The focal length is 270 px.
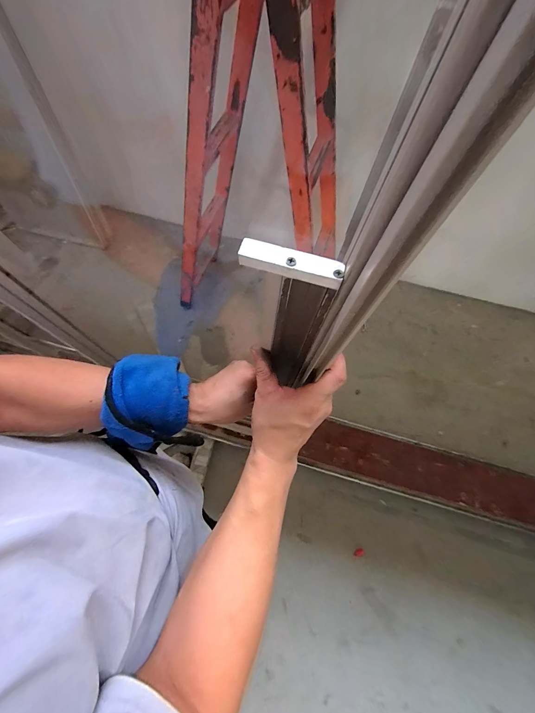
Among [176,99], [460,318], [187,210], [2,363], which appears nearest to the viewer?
[2,363]

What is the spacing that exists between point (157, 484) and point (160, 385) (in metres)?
0.15

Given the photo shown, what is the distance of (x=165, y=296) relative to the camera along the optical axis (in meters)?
1.75

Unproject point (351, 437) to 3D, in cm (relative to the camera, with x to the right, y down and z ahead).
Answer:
(41.7, 40.1, 134.6)

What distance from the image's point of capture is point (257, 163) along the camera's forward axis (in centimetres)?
123.0

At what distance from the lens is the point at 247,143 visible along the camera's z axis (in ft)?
3.70

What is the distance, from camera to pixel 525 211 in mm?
1605

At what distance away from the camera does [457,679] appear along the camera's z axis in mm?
1146

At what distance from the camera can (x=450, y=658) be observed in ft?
3.88

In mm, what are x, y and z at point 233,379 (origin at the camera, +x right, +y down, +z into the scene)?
(-46, 32, 370)

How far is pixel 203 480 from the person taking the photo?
4.152 ft

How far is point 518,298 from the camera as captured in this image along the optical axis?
1.78 m

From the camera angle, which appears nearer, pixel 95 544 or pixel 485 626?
pixel 95 544

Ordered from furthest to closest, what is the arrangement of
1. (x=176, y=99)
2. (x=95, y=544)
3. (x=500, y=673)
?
(x=500, y=673)
(x=176, y=99)
(x=95, y=544)

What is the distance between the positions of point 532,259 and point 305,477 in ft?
6.27

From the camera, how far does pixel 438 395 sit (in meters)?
1.50

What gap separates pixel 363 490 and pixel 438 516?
394mm

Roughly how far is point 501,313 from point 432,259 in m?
0.58

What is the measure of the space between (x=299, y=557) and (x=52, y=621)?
52.25 inches

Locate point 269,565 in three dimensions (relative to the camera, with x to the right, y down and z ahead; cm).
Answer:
(0.2, 22.0, 28.7)

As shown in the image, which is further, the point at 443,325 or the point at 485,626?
the point at 443,325

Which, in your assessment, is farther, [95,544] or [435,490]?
[435,490]

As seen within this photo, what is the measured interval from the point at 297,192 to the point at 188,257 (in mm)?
679
